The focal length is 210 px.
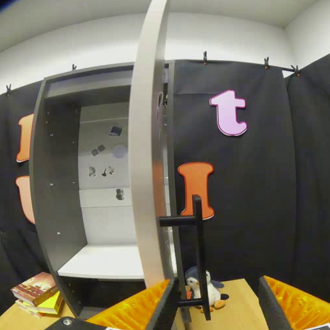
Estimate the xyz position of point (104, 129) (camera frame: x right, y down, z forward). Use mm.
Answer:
(-241, -161, 816)

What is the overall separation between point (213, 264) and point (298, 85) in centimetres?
125.7

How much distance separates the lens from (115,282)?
713mm

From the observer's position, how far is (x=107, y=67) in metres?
0.538

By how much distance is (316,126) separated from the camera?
893 mm

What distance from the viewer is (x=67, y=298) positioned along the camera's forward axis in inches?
18.82

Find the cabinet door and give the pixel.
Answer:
[151,144]

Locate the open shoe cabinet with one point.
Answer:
(75, 190)

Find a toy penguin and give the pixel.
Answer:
[214,297]

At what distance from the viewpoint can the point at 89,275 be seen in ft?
1.570

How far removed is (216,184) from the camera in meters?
1.006

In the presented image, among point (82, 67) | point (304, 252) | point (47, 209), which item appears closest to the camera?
point (47, 209)

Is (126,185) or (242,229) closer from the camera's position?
(126,185)

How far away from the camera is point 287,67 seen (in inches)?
44.75

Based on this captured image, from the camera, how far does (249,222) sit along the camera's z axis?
0.974 meters

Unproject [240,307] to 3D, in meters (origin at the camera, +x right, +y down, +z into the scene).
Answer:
(0.254, 0.618, 0.602)

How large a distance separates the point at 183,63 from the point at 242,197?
91.1cm

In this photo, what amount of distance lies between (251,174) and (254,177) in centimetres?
2.4

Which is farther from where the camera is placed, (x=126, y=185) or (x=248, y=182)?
(x=248, y=182)

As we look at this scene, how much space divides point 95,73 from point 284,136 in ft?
3.164
